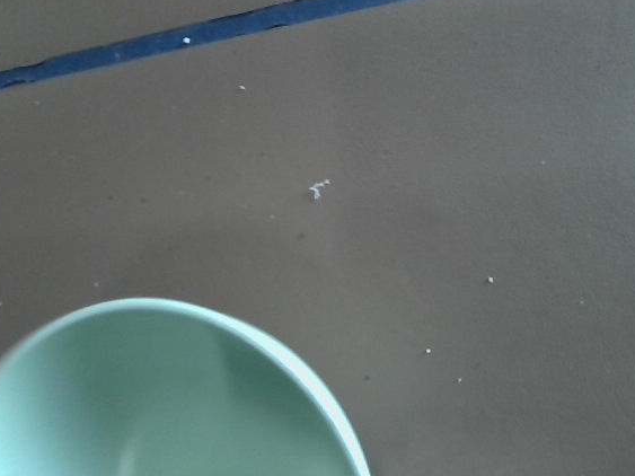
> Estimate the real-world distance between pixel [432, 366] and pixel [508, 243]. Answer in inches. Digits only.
2
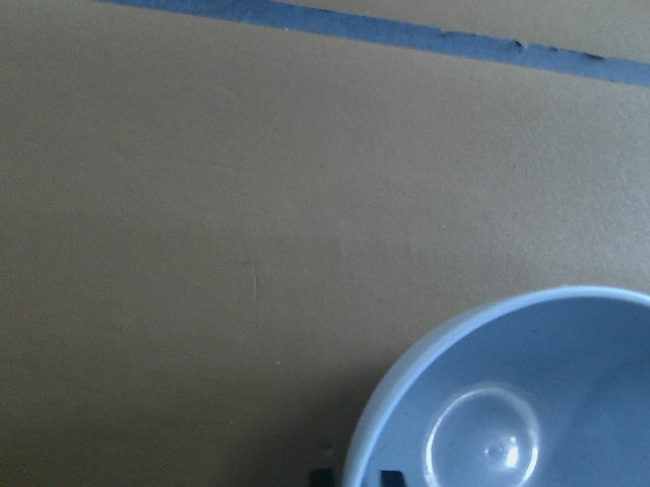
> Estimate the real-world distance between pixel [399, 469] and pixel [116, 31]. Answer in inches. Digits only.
7
